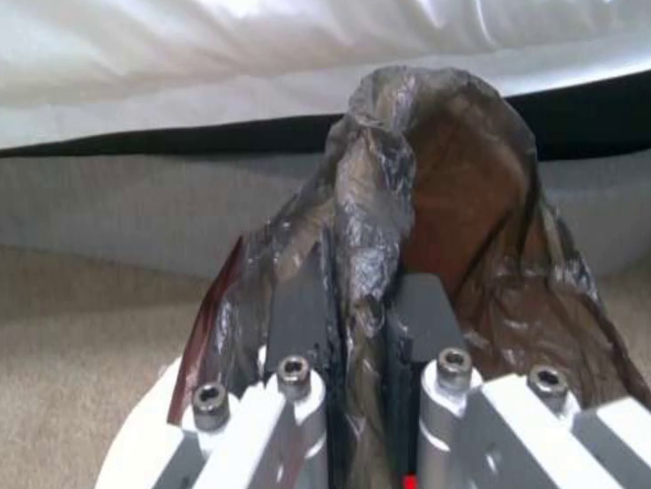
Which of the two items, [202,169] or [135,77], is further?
[202,169]

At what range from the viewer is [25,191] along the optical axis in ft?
1.799

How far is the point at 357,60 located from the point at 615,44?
260mm

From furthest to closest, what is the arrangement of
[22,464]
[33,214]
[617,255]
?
1. [617,255]
2. [33,214]
3. [22,464]

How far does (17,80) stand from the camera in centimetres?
36.4

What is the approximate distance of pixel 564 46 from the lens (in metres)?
0.427

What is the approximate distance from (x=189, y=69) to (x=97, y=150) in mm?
206

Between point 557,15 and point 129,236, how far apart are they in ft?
1.780

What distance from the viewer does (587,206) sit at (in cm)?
62.5

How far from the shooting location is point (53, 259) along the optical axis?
0.634 meters

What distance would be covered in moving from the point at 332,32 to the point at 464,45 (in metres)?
0.129

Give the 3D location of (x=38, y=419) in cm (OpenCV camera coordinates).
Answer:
(-35.8, 16.4, 52.1)

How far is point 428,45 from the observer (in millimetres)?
400

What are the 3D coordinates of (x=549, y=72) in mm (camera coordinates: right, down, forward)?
(220, -126, 431)

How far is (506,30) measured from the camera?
1.347ft

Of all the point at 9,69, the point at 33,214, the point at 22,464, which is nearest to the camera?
the point at 9,69

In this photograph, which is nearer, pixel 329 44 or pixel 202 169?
pixel 329 44

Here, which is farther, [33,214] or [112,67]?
[33,214]

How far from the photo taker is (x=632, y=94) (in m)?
0.519

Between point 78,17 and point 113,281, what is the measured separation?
0.365 meters

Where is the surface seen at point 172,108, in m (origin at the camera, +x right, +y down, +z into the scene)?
(-0.141, -0.094, 0.396)

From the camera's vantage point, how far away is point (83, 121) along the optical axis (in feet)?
1.308

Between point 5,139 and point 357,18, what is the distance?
13.28 inches
